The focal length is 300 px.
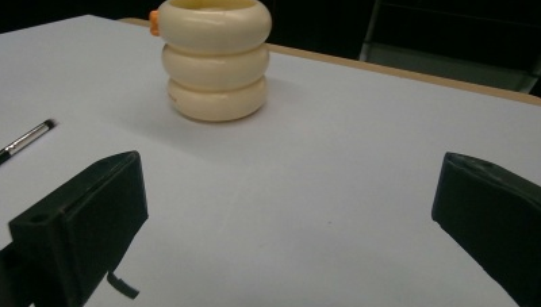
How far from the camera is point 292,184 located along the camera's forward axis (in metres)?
0.220

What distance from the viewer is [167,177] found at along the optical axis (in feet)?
0.718

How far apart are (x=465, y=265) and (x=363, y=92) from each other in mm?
229

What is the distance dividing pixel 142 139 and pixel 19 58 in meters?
0.287

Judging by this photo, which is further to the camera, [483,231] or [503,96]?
[503,96]

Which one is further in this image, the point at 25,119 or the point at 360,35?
the point at 360,35

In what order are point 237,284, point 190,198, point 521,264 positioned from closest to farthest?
1. point 521,264
2. point 237,284
3. point 190,198

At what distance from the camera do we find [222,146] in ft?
0.830

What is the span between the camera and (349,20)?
1609mm

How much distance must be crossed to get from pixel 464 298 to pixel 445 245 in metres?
0.033

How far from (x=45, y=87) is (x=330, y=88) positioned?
1.085 feet

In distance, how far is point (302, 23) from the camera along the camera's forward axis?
5.662 ft

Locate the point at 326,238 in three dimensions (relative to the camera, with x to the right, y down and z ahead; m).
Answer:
(0.035, 0.053, 0.182)

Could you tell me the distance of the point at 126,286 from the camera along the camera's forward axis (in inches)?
5.98

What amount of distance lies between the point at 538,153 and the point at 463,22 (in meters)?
1.429

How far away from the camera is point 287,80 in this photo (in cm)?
37.4

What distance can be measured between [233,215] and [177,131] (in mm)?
114

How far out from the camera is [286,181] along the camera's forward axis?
0.727 feet

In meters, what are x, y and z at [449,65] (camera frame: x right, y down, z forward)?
(0.904, -0.444, 1.493)

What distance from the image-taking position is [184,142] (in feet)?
0.837

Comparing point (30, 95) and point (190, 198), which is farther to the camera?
point (30, 95)

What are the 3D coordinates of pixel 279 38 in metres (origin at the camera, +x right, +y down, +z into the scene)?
(0.058, -0.769, 1.967)

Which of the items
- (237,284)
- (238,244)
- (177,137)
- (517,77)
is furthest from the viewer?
(517,77)
